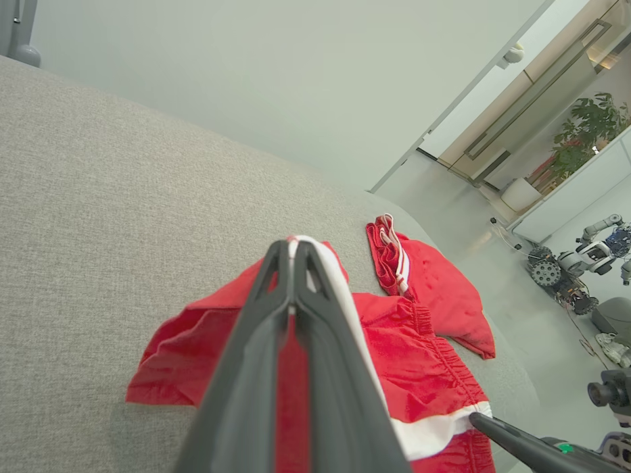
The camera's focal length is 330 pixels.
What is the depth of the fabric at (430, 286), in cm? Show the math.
Actual size ≈ 22.2 cm
Edges: (367, 234), (493, 338)
Apparent size = sqrt((493 - 367)^2 + (338 - 234)^2) = 163 px
Distance = focal length * actual size / apparent size = 330 * 22.2 / 163 = 44.9 cm
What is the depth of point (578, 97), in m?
3.42
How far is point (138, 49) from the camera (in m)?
0.62
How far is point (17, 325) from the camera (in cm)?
17.0
